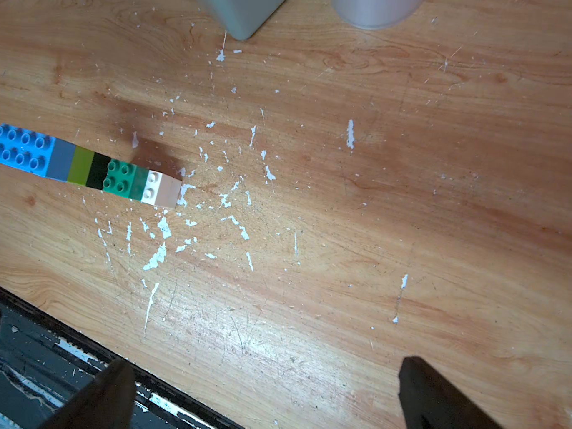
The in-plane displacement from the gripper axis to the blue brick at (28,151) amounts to 196 mm left and 28 mm up.
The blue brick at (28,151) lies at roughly 229 mm from the camera.
